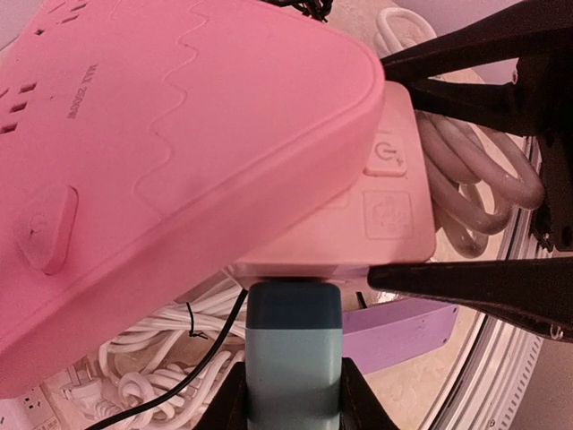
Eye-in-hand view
How much distance separates the camera from point x=188, y=131? Use a full sentence.
=> From where the picture was taken, point x=188, y=131 is about 0.046 m away.
Estimate the distance between the camera and point x=100, y=386. Use a full sentence.
=> The distance between the lens and point x=100, y=386 is 0.182 m.
So how far away from us is point x=503, y=178 in this picture? Use a full sentence.
=> Point x=503, y=178 has a depth from the camera of 0.086 m.
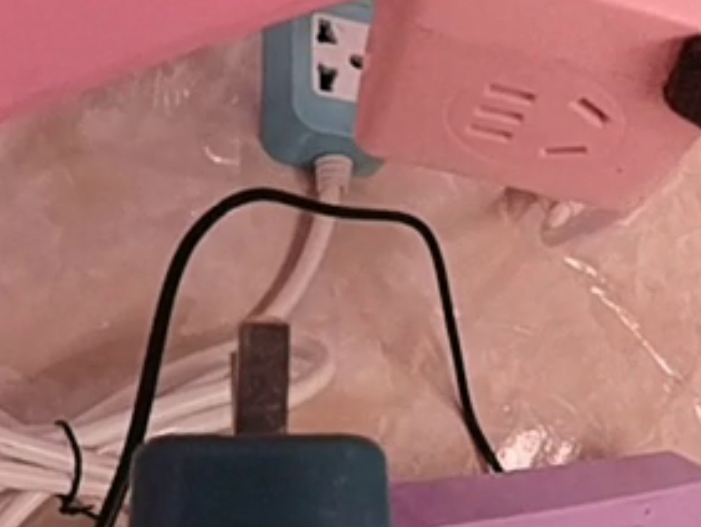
How much distance separates the camera from point x=351, y=369? Use a full sentence.
=> From where the picture was taken, point x=351, y=369 is about 0.313 m away.
Estimate the distance between the camera and point x=58, y=150. Use a full sentence.
=> The distance between the lens and point x=58, y=150 is 0.286 m.
So how far away from us is point x=448, y=229 in this picture? Use a full sentence.
=> Point x=448, y=229 has a depth from the camera of 0.346 m.
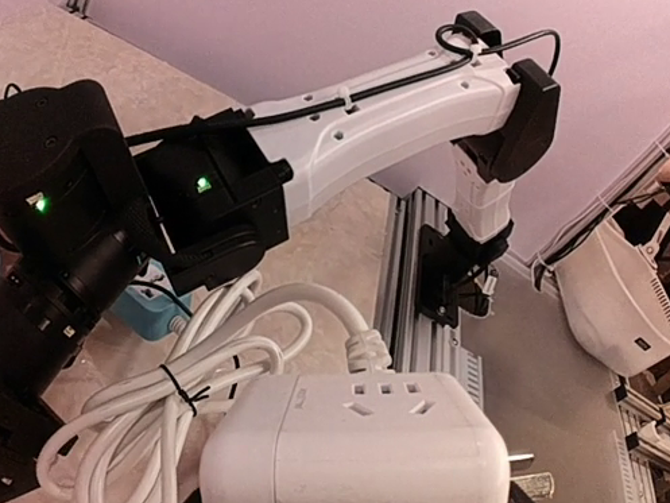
How much distance separates the camera from point x=64, y=161? Use a full sentence.
=> From where the picture was taken, point x=64, y=161 is about 0.158 m away.
Estimate the distance between the camera and point x=545, y=418. Use a full sentence.
=> The distance between the lens and point x=545, y=418 is 0.618 m.
So how far away from us is point x=61, y=7 in this picture? Use a full sentence.
=> Point x=61, y=7 has a depth from the camera of 0.697 m.
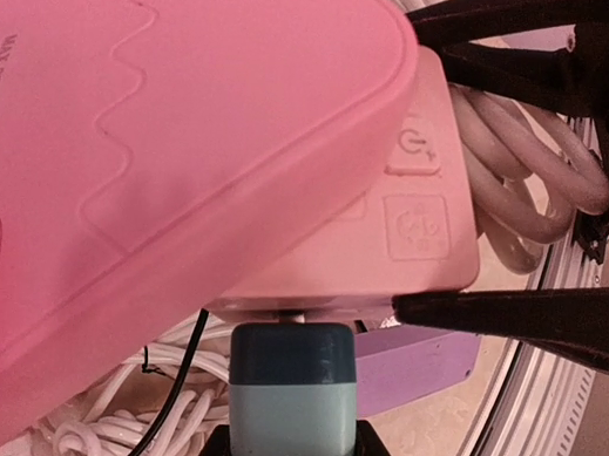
How much distance separates the camera from point x=122, y=402? Use a full sentence.
=> From where the picture was taken, point x=122, y=402 is about 0.219 m away.
Estimate the distance between the camera and point x=380, y=356. Use a full sentence.
=> The distance between the lens and point x=380, y=356 is 0.246 m.
So how far away from us is point x=347, y=295 in this picture? Use a full sentence.
=> Point x=347, y=295 has a depth from the camera of 0.072 m.
